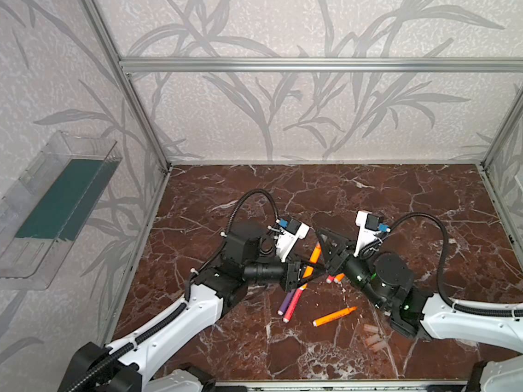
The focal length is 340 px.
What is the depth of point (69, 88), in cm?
80.0
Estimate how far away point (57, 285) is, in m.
0.770
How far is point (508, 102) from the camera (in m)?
1.094
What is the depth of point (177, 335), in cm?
50.5
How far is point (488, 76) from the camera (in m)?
1.025
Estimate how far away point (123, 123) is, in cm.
102.6
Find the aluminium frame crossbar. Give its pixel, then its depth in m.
(128, 66), 0.956 m
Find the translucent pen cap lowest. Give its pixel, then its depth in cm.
(374, 340), 84.0 cm
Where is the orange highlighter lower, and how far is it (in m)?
(325, 318), 0.878 m
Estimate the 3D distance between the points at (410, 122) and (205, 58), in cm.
68.4
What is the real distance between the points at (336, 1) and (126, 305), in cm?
96.4
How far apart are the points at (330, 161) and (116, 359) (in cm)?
95.8
